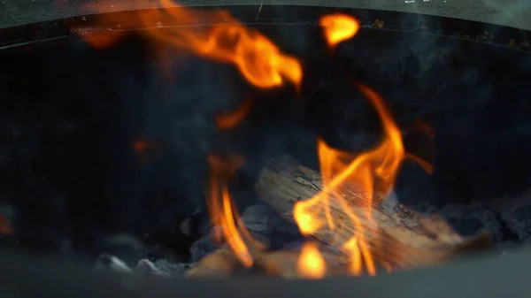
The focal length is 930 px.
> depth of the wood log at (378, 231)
1.040 metres
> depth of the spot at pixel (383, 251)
1.021 metres
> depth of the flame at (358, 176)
1.076 metres
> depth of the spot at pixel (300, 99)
1.048 metres
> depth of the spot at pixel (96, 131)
1.016 metres
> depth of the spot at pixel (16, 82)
0.968 metres
